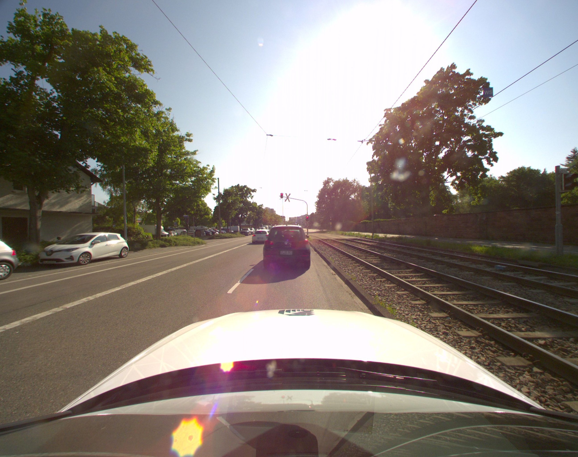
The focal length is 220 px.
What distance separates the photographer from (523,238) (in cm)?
1332

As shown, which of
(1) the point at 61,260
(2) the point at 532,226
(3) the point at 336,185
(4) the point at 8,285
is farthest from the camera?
(3) the point at 336,185

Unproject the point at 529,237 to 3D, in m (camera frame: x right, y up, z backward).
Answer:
(14.20, -0.61, -12.97)

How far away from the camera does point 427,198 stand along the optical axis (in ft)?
78.4

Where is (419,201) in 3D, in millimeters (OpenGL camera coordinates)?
(15251, 3084, -26152)

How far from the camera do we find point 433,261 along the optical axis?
9004mm

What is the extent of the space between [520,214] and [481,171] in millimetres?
9925

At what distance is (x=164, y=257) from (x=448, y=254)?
15.0 metres

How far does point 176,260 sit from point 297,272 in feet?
22.9

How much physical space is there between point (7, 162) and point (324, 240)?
71.4 ft

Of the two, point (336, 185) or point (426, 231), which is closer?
point (426, 231)

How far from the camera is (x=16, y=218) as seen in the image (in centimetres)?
1585

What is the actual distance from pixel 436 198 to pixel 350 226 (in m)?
29.2

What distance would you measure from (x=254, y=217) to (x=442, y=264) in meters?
58.0

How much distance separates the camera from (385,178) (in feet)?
75.9

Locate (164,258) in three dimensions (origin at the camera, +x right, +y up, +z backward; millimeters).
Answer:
(-7222, -1736, -12096)

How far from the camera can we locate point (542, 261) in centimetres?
730

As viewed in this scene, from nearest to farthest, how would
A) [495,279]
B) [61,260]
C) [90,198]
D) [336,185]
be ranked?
[495,279] → [61,260] → [90,198] → [336,185]

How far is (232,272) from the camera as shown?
751 cm

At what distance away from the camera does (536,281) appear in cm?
520

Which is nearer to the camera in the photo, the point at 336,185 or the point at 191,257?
the point at 191,257

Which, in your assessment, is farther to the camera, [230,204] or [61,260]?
[230,204]

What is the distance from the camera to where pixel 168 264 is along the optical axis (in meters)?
9.56
